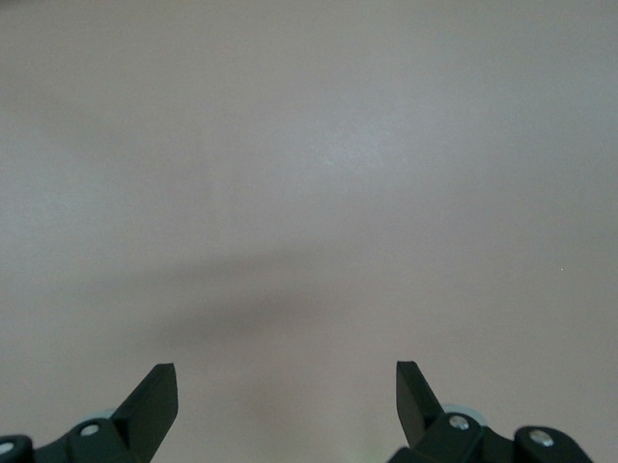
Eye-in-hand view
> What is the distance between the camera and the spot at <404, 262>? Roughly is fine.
It's 0.64 meters away.
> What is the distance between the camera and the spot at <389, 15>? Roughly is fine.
It's 0.60 meters away.
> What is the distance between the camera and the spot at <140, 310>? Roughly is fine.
It's 0.65 meters away.
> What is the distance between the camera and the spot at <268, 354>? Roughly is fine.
It's 0.66 meters away.
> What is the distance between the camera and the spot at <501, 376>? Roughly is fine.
It's 0.66 meters away.
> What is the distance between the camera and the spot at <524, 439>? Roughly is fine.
It's 0.10 meters away.
